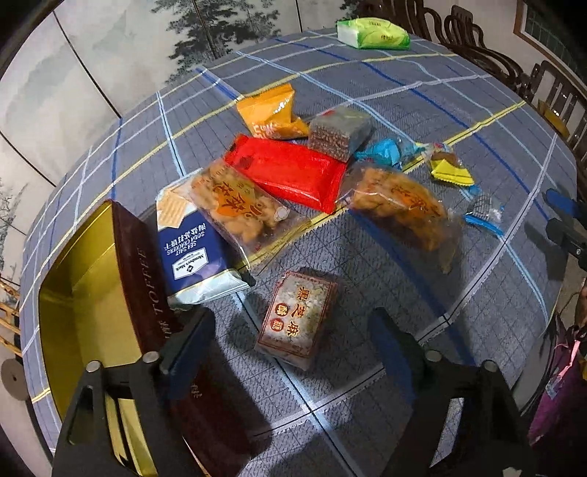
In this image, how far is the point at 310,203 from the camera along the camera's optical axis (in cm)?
16.1

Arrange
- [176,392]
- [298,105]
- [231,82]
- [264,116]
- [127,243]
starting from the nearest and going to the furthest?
[176,392] < [127,243] < [264,116] < [298,105] < [231,82]

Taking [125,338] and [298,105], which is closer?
[125,338]

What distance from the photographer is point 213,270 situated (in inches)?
5.49

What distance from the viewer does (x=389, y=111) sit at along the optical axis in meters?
0.200

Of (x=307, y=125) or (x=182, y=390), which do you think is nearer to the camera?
(x=182, y=390)

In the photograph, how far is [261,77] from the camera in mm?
270

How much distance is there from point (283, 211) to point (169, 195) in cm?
10.7

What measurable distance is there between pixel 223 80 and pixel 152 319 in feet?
1.232

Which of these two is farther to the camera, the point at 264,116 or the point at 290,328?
the point at 264,116

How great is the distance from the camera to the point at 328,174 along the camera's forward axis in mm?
162

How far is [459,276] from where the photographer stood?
0.419 ft

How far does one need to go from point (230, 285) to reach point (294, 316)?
49 mm

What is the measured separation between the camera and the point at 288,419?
0.112m

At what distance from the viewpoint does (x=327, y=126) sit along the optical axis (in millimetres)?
149

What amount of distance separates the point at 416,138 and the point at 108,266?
338mm

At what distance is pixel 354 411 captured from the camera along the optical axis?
0.108 metres

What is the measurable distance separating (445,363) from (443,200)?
13.8cm

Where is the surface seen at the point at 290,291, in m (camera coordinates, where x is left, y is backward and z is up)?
(0.001, -0.121, -0.023)

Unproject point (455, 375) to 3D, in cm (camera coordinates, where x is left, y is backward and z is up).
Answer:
(-5.7, -5.5, -4.4)

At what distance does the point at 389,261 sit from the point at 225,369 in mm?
130

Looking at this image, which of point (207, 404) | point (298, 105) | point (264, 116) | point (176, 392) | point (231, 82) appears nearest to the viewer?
point (176, 392)

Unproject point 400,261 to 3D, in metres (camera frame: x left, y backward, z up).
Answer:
(-0.073, -0.139, -0.008)
